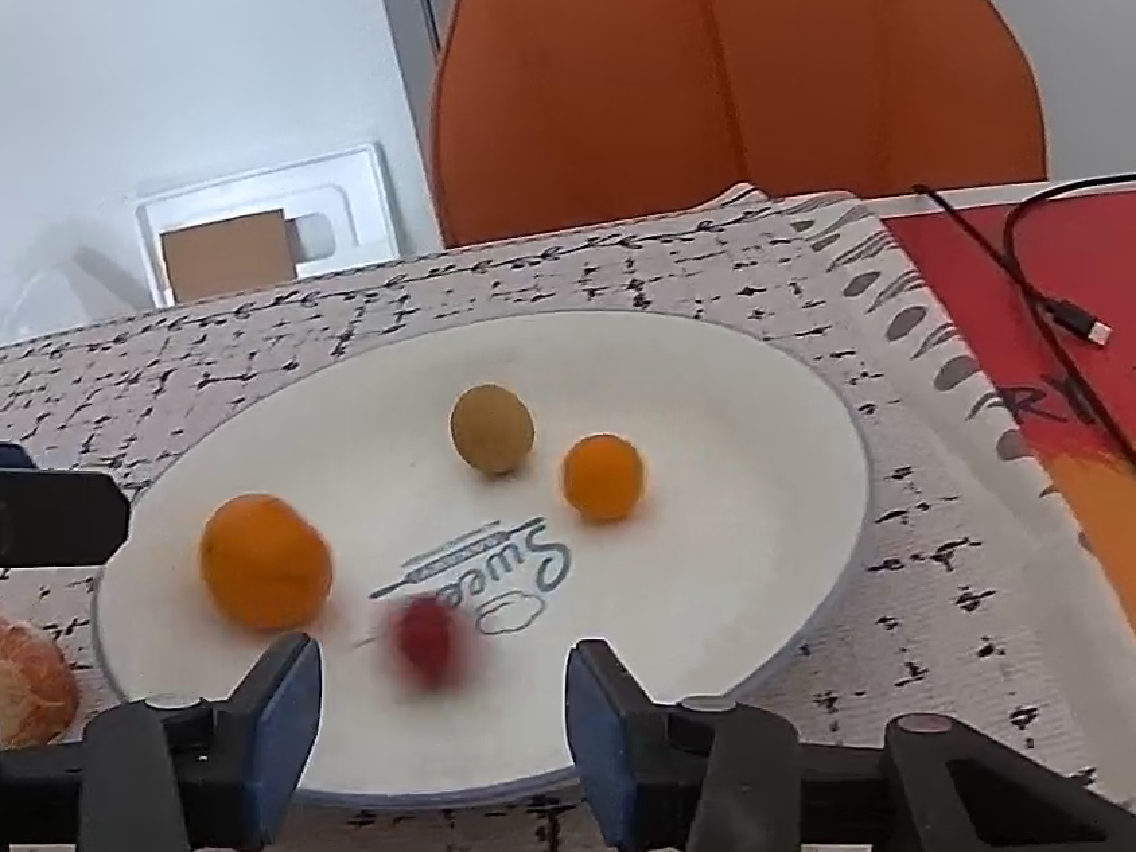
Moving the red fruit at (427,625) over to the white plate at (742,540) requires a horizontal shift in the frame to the right.
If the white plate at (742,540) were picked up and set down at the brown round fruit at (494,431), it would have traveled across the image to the left.
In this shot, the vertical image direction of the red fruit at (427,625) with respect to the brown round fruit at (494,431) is down.
